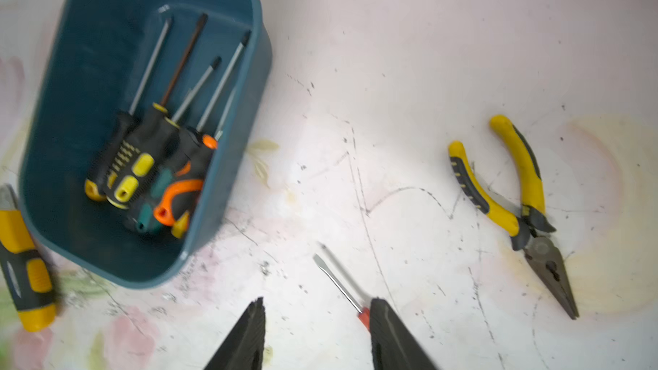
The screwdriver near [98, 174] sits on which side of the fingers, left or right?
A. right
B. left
B. left
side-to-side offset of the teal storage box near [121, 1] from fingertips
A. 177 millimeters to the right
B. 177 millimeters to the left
B. 177 millimeters to the left
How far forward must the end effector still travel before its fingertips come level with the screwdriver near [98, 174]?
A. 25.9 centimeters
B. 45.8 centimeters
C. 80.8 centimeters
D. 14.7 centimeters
D. 14.7 centimeters
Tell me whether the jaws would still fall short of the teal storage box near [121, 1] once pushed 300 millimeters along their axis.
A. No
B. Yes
A. No
